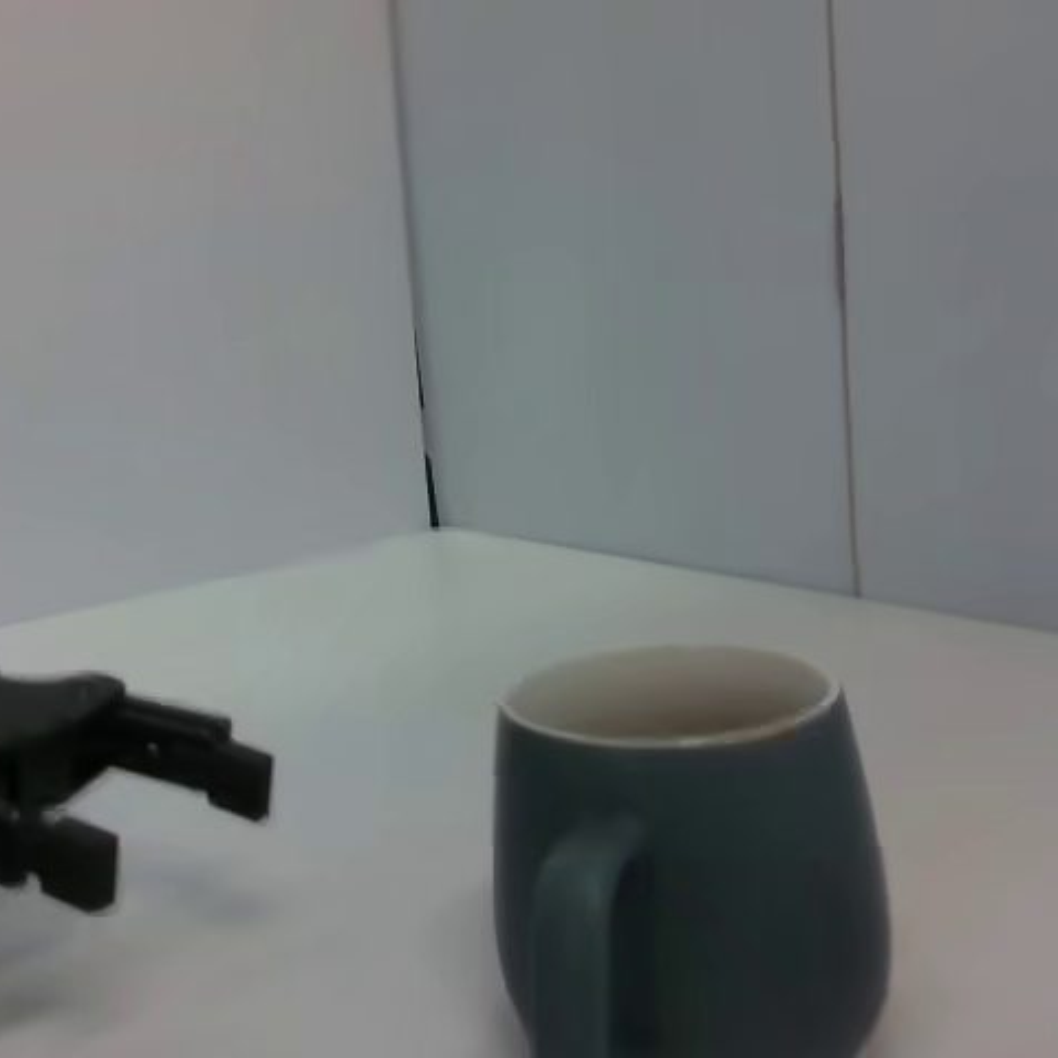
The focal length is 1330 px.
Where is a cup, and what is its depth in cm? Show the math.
Position in the image: (693, 843)
Endpoints: (494, 850), (880, 850)
Apparent size = 880 − 494 = 386 px
Actual size ≈ 8.9 cm
Depth = focal length × actual size / apparent size = 1330 × 8.9 / 386 = 30.7 cm
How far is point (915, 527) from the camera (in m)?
0.681
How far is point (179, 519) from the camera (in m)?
0.956
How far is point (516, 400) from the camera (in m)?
0.947
